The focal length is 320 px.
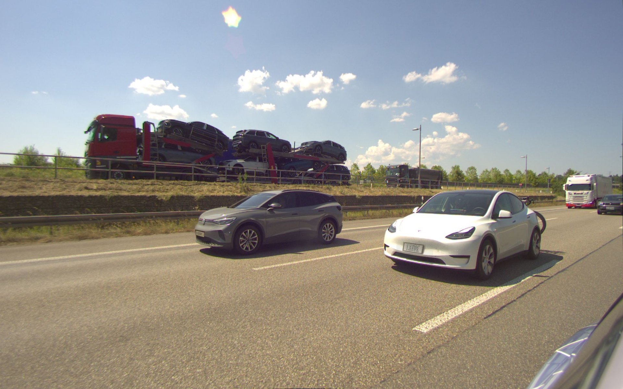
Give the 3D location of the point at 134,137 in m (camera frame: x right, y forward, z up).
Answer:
(-10.82, 20.12, 3.21)

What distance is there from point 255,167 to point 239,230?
13.0 m

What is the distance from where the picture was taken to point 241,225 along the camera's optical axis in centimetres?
787

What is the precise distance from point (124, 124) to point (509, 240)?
18.6 meters

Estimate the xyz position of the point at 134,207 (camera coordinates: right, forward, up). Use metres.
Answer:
(-7.80, 14.54, -0.72)

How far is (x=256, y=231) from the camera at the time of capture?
824 centimetres

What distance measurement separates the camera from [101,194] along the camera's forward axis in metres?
13.7

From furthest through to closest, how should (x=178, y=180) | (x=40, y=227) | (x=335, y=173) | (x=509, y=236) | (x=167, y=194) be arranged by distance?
(x=335, y=173) > (x=178, y=180) > (x=167, y=194) > (x=40, y=227) > (x=509, y=236)

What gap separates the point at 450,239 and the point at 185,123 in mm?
18283

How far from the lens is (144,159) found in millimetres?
16244

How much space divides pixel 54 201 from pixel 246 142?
39.9 ft

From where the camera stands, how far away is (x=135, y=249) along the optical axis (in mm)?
8355

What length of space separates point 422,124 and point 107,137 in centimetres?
2751

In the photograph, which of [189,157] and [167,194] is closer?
[167,194]

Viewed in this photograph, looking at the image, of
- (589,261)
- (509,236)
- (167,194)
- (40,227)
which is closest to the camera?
(509,236)

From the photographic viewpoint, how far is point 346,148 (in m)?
29.7

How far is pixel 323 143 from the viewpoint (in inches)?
1094

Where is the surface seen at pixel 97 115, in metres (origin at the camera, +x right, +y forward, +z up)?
(-11.14, 17.10, 3.86)

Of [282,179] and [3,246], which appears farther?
[282,179]

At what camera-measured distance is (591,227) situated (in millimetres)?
14433

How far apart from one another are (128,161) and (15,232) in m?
8.41

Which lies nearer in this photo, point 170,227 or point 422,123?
point 170,227

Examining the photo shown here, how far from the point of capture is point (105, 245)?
9045mm
